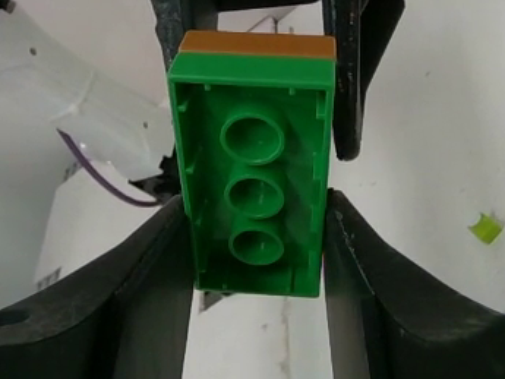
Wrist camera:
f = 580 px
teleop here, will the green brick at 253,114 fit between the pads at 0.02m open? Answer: no
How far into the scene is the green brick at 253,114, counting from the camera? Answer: 4.5in
